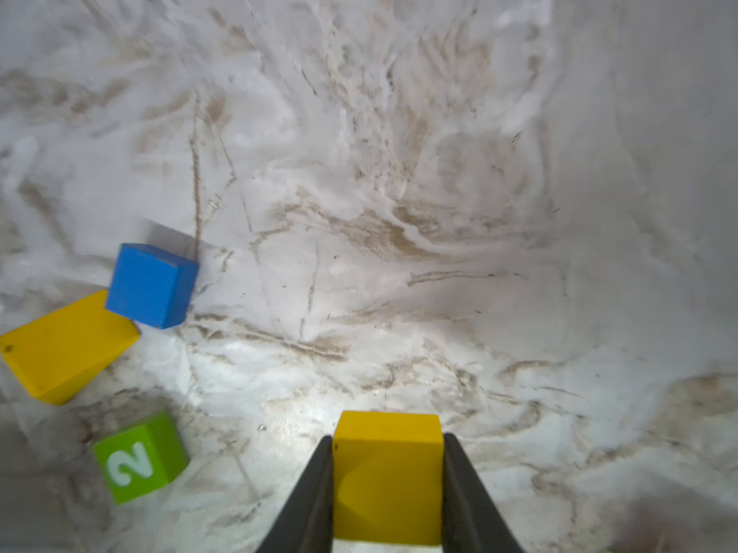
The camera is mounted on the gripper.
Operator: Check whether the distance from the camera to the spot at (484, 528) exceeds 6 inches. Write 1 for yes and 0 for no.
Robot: 0
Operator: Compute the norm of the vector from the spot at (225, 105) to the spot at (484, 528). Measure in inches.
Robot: 7.2
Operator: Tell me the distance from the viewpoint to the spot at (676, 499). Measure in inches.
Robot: 5.7
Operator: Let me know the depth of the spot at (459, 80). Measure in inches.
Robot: 5.7
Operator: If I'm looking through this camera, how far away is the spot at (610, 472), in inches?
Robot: 5.8
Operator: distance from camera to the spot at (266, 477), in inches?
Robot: 6.5
